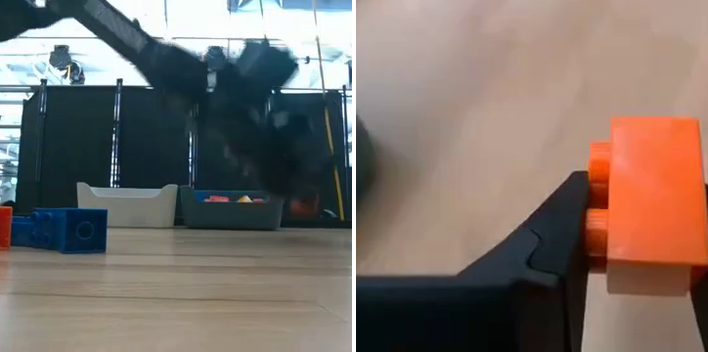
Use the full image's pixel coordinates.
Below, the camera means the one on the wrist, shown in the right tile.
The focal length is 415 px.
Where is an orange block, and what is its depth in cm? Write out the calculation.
Position in the image: (656, 206)
Endpoints: (648, 117), (648, 295)
Apparent size = 295 - 117 = 178 px
Actual size: about 3.8 cm
Distance = focal length * actual size / apparent size = 415 * 3.8 / 178 = 8.9 cm
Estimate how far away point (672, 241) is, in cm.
7.6
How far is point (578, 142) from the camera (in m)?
0.177
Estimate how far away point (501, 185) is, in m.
0.171
